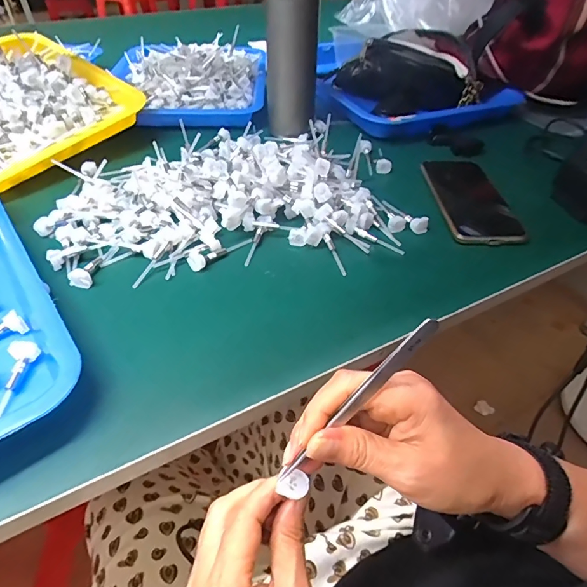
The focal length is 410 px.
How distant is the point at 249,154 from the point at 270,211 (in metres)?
0.10

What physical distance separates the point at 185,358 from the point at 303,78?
41.5 centimetres

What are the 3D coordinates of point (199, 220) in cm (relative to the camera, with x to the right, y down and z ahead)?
(-9.6, -7.4, 42.0)

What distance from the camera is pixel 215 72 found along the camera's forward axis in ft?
2.10

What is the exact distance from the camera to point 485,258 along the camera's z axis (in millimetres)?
415

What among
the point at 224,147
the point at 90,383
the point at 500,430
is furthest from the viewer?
the point at 500,430

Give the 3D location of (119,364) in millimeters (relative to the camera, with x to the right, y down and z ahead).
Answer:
(-135, 56, 321)

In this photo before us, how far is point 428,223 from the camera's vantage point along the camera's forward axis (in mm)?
456

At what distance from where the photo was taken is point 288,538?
23.9 cm

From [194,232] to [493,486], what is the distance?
32.9 cm

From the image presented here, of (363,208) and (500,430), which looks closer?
(363,208)

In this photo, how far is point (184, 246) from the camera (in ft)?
1.33

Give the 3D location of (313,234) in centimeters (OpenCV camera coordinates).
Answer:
(2.0, -5.9, 41.3)

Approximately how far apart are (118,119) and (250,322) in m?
0.36

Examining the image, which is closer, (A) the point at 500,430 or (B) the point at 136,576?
(B) the point at 136,576

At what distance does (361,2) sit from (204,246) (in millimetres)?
863

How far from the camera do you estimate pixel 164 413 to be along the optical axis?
308 mm

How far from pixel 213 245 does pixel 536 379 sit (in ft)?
3.29

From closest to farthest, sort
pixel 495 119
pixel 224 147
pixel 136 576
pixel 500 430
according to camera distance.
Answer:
1. pixel 136 576
2. pixel 224 147
3. pixel 495 119
4. pixel 500 430

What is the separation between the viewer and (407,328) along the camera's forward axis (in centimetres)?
34.2

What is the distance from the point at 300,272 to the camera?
39.7 cm

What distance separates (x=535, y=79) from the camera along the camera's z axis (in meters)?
0.68

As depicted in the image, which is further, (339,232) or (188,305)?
(339,232)
